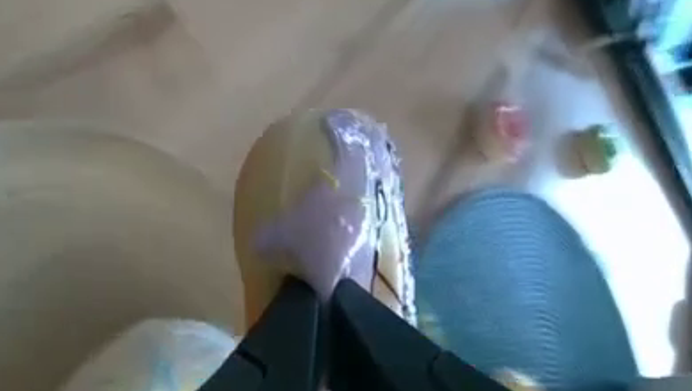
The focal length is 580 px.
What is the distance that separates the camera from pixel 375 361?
0.07 metres

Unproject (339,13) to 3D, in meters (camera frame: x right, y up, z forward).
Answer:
(-0.005, 0.105, 0.339)

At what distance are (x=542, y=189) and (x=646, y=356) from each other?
0.714 ft

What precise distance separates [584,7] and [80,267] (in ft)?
2.04

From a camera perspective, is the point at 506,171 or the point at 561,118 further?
the point at 561,118

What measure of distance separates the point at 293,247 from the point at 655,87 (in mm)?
740

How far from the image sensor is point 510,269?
0.42 meters

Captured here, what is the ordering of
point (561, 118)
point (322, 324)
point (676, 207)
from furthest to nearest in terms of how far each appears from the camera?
point (676, 207), point (561, 118), point (322, 324)

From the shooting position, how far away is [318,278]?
101 millimetres

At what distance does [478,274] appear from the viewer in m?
0.39

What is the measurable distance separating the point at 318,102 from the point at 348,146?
19.6cm

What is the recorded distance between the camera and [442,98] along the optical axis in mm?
404

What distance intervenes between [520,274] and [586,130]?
202mm

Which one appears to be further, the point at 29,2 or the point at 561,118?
the point at 561,118

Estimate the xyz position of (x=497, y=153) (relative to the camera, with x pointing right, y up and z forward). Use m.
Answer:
(0.105, 0.029, 0.424)

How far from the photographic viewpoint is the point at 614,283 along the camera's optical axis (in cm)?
55.6

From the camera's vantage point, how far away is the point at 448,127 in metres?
0.40

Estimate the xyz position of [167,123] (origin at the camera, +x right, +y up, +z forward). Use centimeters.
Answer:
(-7.5, 3.0, 23.5)

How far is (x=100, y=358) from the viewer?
0.556ft

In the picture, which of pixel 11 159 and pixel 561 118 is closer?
pixel 11 159

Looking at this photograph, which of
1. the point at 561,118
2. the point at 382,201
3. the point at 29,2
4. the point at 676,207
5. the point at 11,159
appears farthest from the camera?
the point at 676,207

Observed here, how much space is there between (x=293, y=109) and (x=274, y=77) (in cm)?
1.9

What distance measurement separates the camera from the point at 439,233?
0.36 metres
